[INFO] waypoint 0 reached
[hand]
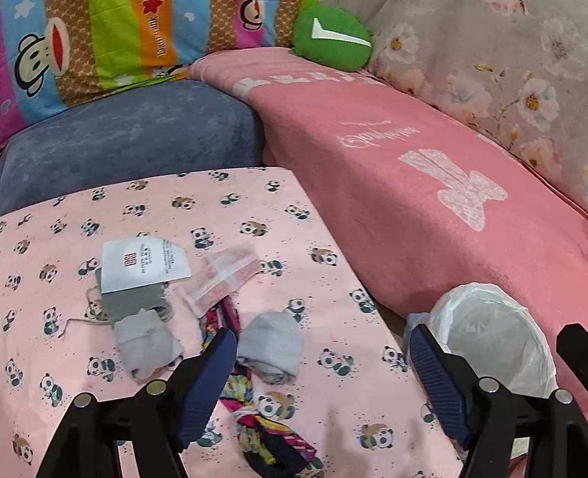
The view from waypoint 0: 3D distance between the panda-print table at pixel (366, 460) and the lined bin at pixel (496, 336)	331 millimetres
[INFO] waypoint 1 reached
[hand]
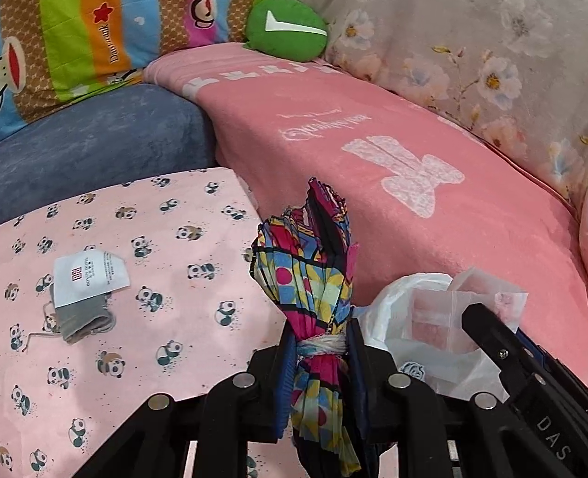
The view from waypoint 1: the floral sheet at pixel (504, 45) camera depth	544 millimetres
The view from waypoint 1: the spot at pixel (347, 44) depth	953 millimetres
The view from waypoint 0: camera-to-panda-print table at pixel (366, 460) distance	199 millimetres
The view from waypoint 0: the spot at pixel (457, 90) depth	828 millimetres
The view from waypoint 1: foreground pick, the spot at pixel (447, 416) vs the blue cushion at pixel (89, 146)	the spot at pixel (447, 416)
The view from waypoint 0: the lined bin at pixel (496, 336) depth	373 millimetres
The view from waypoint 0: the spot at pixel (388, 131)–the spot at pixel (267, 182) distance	341 millimetres
